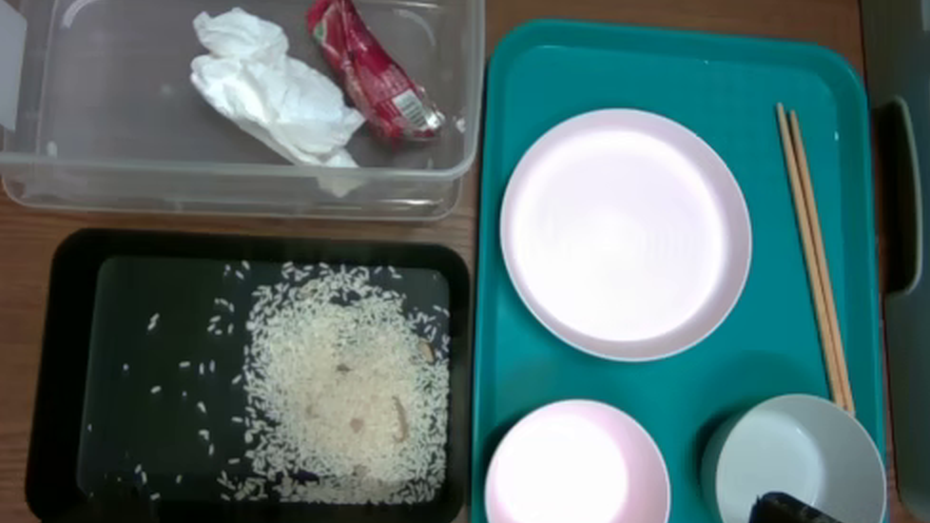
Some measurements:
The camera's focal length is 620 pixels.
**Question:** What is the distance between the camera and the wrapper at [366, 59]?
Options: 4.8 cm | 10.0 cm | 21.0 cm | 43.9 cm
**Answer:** 43.9 cm

